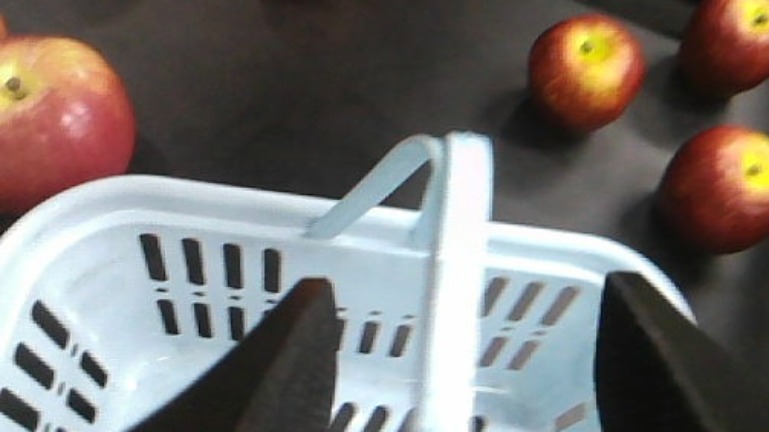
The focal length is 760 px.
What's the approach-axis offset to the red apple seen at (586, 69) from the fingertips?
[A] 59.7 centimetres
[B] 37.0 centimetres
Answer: [B]
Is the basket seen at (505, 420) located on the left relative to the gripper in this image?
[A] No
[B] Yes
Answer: [A]
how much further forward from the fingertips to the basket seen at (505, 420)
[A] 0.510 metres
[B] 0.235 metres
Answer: [B]
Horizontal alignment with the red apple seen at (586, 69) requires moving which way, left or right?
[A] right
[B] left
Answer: [A]
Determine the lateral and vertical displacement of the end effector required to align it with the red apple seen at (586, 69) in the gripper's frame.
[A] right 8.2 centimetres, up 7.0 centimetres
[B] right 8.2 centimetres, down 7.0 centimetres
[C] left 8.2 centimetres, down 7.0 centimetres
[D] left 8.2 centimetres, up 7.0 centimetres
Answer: [B]
